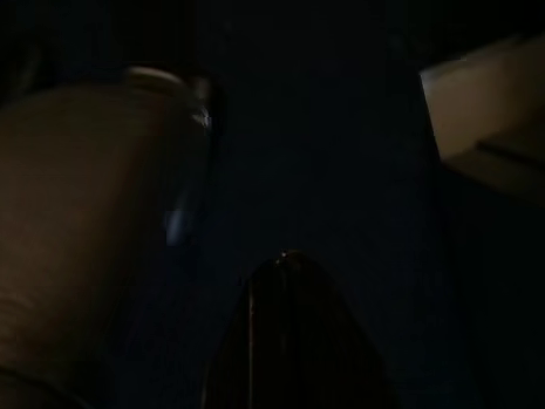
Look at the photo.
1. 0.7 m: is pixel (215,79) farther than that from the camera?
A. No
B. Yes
A
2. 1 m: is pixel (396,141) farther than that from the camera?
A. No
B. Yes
A
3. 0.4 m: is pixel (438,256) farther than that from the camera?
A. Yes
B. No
A
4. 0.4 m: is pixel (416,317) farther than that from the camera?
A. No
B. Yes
B
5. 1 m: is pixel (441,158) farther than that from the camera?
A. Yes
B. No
B
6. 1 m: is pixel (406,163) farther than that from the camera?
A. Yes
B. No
B
